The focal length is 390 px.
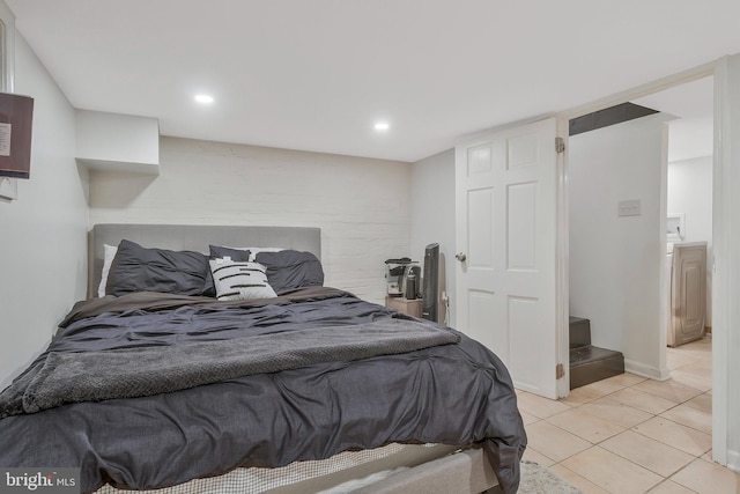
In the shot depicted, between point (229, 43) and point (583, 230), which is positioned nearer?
point (229, 43)

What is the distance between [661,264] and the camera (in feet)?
10.5

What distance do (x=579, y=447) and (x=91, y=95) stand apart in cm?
365

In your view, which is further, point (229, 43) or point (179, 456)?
point (229, 43)

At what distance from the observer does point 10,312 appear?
169 cm

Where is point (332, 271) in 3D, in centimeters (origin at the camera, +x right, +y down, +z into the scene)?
(-40, 26, 416)

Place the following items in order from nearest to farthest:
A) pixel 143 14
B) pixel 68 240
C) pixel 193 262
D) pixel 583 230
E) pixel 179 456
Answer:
pixel 179 456
pixel 143 14
pixel 68 240
pixel 193 262
pixel 583 230

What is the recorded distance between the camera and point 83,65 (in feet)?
6.93

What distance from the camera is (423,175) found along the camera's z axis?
4.44m

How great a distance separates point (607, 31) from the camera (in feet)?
5.88

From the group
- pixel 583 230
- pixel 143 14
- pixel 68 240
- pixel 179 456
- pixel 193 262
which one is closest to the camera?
pixel 179 456

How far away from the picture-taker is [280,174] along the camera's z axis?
12.9 ft

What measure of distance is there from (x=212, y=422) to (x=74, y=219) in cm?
234

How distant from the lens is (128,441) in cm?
104

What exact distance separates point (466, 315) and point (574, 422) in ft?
3.89

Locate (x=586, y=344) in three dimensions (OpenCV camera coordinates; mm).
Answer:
(2013, 902, 3639)

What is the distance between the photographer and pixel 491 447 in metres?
1.55

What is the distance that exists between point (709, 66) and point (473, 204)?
170 cm

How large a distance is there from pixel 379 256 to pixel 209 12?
311cm

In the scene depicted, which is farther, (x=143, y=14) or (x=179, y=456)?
(x=143, y=14)

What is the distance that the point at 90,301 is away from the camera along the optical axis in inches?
93.2

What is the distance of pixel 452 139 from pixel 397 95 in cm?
119

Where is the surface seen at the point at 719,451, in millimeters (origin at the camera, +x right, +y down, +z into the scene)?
(1809, 1059, 2027)
